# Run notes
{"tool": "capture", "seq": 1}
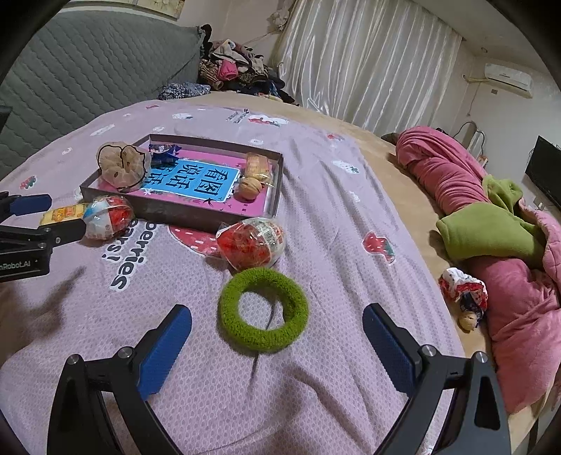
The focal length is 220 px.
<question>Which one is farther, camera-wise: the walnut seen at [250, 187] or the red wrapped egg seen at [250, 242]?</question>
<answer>The walnut.</answer>
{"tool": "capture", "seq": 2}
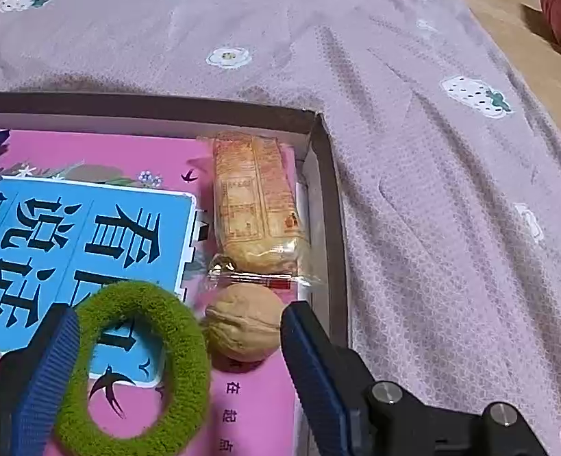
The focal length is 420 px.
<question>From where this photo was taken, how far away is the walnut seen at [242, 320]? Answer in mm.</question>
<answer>Approximately 162 millimeters.</answer>
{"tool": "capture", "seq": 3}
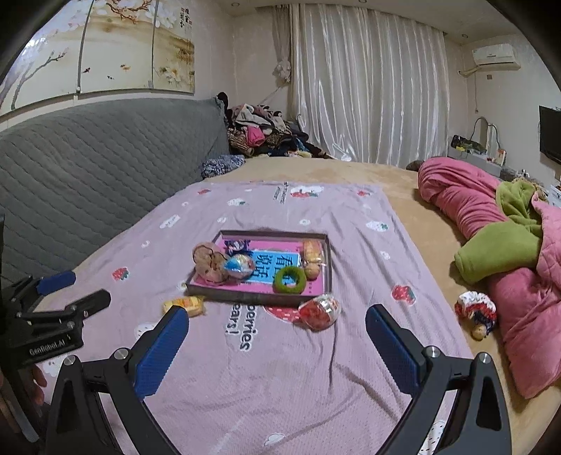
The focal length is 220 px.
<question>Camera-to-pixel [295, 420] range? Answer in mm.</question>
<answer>Approximately 214 millimeters.</answer>
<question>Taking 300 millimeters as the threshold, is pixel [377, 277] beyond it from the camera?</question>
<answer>Yes.</answer>
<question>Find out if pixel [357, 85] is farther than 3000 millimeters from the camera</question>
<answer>No.</answer>
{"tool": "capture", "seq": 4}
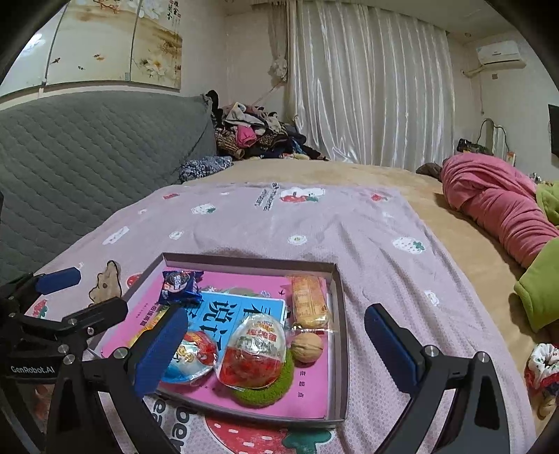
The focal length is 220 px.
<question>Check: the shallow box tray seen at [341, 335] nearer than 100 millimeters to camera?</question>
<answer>No.</answer>
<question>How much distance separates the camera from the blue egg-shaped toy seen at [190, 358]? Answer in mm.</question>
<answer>Approximately 167 millimeters.</answer>
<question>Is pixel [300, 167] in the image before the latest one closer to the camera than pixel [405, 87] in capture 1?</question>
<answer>Yes.</answer>
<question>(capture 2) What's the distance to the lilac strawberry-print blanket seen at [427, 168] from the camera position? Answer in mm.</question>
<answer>Approximately 278 millimeters.</answer>
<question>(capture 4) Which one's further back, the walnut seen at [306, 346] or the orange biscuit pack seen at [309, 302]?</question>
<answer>The orange biscuit pack.</answer>
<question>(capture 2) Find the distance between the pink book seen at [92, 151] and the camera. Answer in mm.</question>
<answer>Approximately 249 millimeters.</answer>
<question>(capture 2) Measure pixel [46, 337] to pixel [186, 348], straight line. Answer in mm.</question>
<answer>Approximately 73 millimeters.</answer>
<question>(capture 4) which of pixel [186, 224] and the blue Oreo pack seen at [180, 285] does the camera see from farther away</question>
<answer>Pixel [186, 224].</answer>
